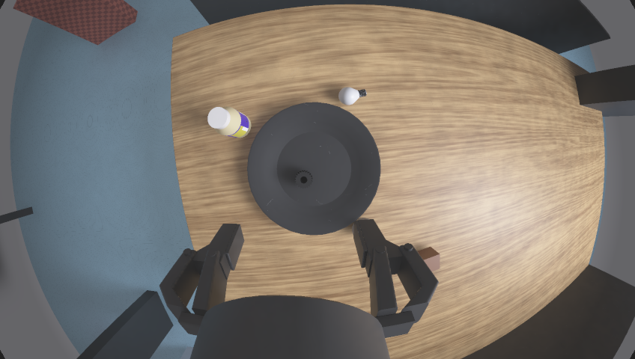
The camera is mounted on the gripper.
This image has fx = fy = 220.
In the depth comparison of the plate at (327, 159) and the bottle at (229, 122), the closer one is the bottle.
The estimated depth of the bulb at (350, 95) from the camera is 0.350 m.
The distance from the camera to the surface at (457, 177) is 0.407 m.
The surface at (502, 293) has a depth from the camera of 0.460 m.
